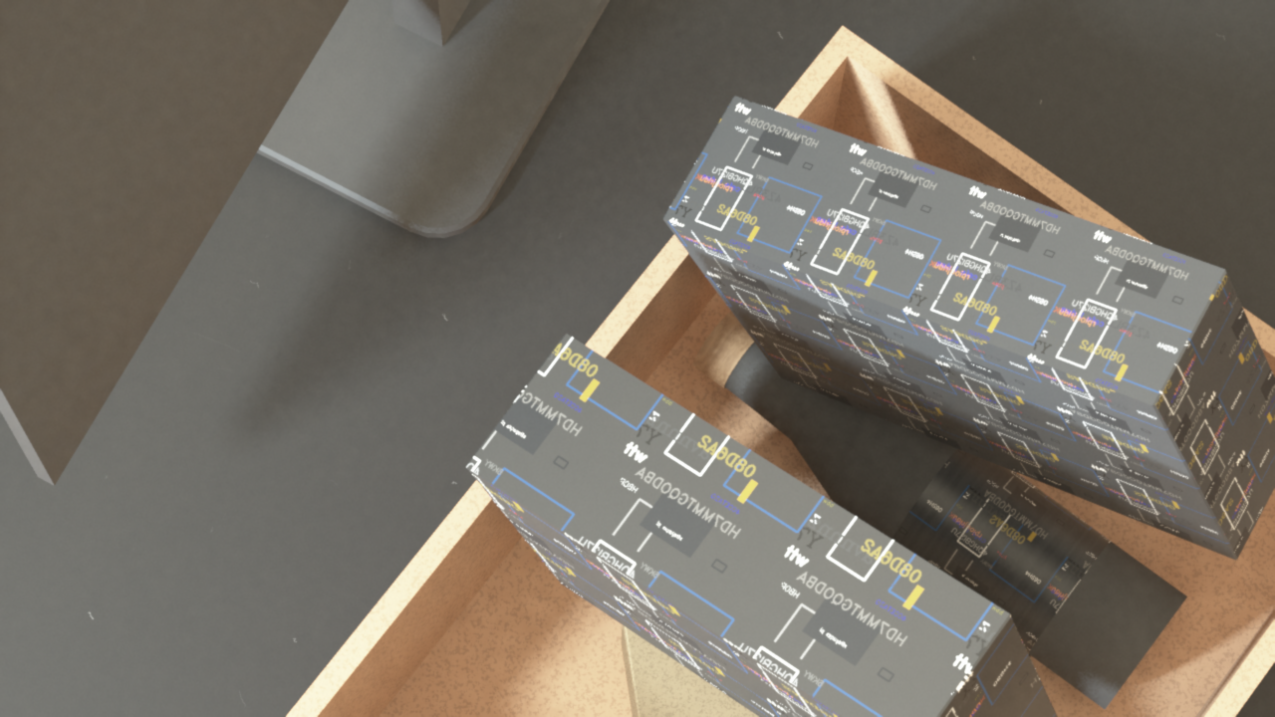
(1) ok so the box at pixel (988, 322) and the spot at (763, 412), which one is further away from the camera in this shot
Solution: That would be the spot at (763, 412).
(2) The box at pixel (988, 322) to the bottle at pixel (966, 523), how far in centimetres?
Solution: My estimate is 18 cm.
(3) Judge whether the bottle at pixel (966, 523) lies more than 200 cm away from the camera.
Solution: No.
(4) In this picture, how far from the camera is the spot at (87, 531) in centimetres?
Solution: The camera is 152 cm from the spot at (87, 531).
